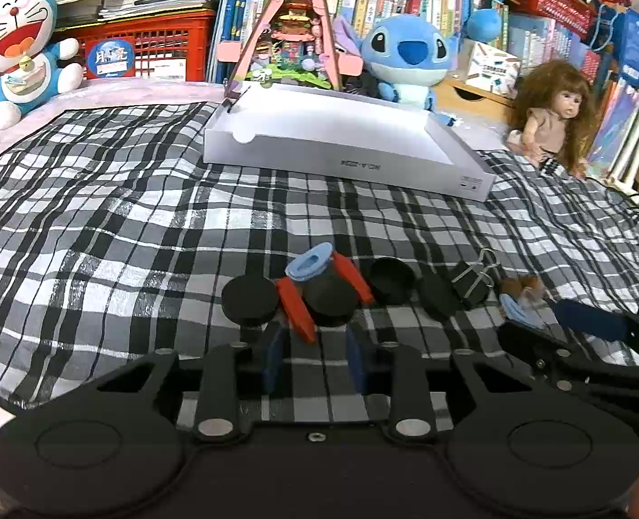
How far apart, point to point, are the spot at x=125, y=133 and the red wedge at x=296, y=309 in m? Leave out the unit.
0.295

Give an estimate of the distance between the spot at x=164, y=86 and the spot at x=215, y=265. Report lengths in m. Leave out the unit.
0.426

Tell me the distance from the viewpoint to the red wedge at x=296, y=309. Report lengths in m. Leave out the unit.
0.182

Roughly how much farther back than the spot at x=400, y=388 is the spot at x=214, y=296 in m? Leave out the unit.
0.112

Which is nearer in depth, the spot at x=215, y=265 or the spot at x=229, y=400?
spot at x=229, y=400

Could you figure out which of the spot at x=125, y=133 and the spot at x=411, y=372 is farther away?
spot at x=125, y=133

